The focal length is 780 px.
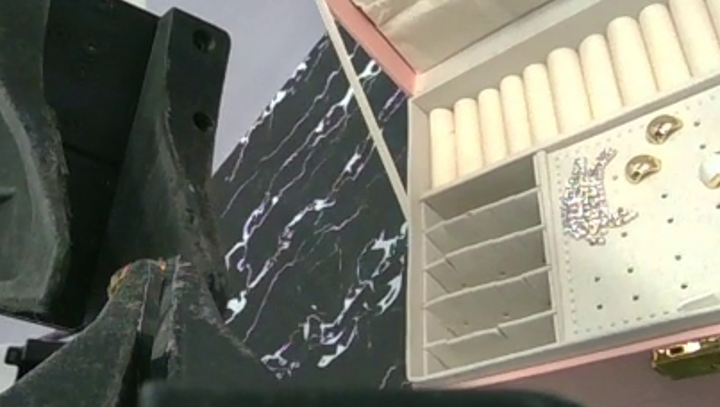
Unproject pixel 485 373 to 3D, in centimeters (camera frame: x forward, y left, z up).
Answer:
(32.0, -4.7, -6.7)

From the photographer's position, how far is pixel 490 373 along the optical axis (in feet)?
1.046

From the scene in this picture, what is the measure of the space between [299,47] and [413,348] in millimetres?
445

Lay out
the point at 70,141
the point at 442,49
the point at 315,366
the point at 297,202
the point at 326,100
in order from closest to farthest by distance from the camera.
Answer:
the point at 70,141, the point at 442,49, the point at 315,366, the point at 297,202, the point at 326,100

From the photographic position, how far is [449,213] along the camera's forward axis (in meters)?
0.390

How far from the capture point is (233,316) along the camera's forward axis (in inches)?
23.11

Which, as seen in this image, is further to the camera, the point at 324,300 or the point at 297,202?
the point at 297,202

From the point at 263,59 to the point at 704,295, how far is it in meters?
0.522

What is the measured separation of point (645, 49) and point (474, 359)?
15.7cm

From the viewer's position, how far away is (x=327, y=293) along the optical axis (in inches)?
20.79

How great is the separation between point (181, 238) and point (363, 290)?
1.141 feet

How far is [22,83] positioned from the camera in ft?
0.552

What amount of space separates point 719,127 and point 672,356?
90 mm

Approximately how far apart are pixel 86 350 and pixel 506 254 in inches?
10.79

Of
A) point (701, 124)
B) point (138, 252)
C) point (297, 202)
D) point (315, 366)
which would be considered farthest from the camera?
point (297, 202)

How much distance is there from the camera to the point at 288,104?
0.685 metres

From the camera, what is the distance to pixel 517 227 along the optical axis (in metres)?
0.353

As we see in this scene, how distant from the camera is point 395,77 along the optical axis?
0.434m

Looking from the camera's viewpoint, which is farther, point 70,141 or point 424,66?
point 424,66

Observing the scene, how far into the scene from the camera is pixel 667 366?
286 millimetres

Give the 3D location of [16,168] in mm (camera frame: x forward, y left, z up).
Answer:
(162, 76, 8)

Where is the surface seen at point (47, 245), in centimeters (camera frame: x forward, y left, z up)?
(13.7, 5.8, -0.8)

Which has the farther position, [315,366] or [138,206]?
[315,366]
